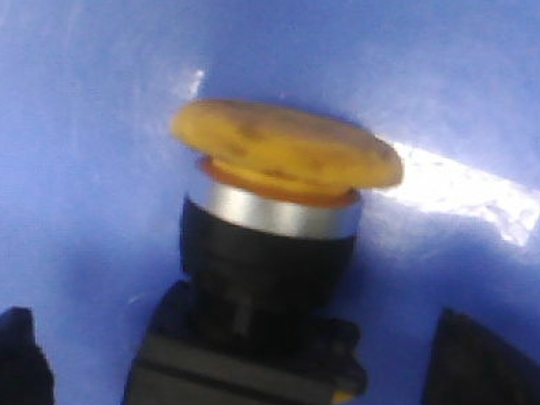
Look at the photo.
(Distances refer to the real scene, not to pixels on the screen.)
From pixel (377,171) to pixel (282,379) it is thirty-six millimetres.
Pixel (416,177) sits one hundred thirty-three millimetres from the camera.
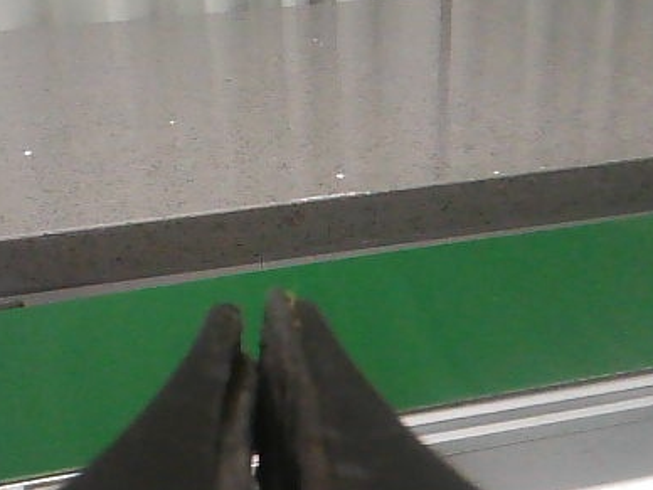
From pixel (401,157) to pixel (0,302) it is three hundred six millimetres.
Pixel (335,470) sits seventy-three millimetres from the camera.
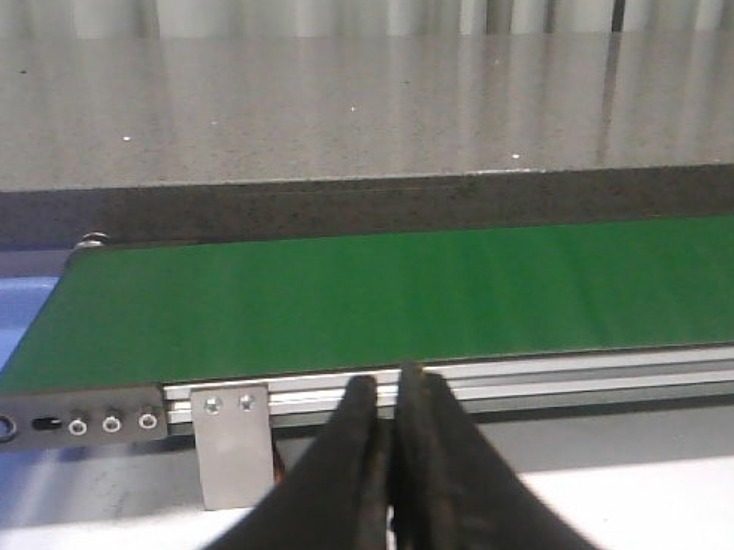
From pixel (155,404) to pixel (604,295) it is two hundred thirty-five millimetres.
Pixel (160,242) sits four hundred ninety-four millimetres from the camera.
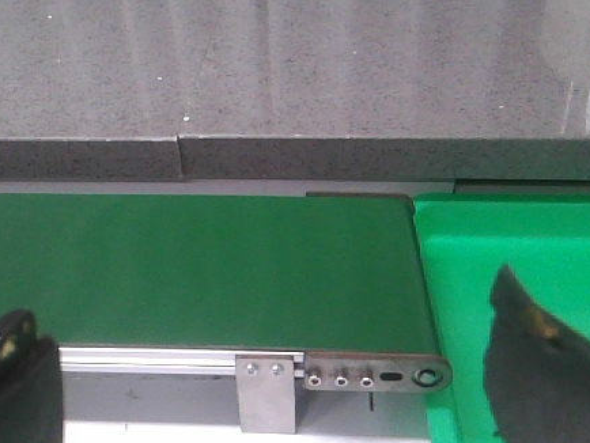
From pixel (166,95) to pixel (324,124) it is one hundred fifty-one millimetres.
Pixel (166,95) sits five hundred eighty-eight millimetres from the camera.
